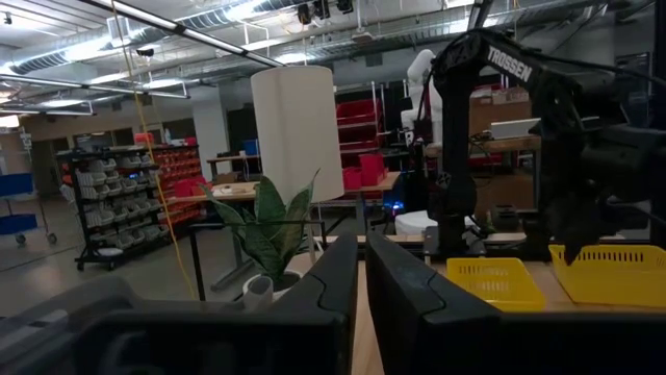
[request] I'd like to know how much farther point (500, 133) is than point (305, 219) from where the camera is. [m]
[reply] Roughly 1.86 m farther from the camera.
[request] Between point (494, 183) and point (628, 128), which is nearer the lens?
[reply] Point (628, 128) sits closer.
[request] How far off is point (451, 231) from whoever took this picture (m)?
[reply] Maybe 0.72 m.
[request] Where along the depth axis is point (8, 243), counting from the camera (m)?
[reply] That's 3.79 m.
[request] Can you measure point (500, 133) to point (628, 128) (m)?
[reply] I get 2.16 m.
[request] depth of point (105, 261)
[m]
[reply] 3.33 m from the camera.
